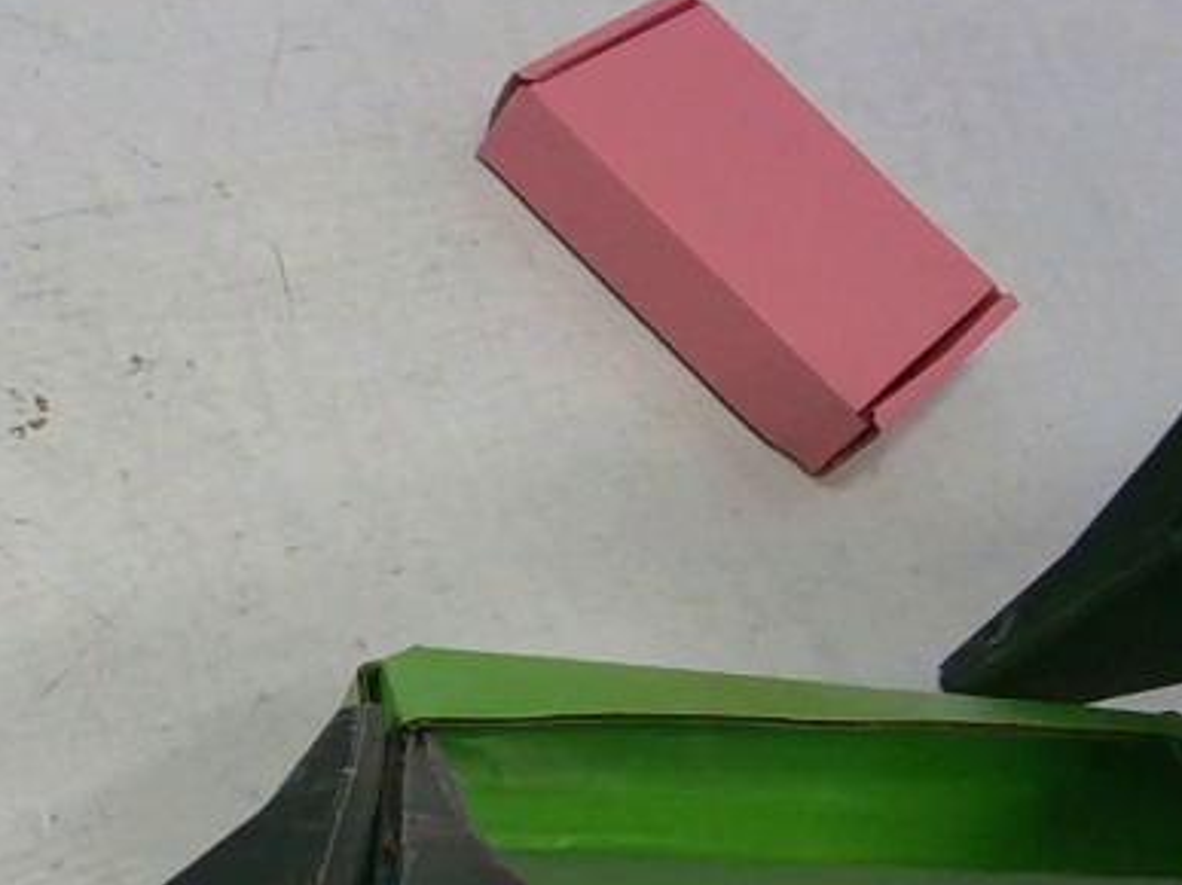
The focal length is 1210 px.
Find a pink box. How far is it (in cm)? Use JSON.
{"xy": [685, 169], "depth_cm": 30.8}
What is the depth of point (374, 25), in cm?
33.2
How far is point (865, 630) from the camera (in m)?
0.29
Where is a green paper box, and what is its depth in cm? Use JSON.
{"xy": [752, 825], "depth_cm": 17.0}
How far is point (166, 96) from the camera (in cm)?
29.7
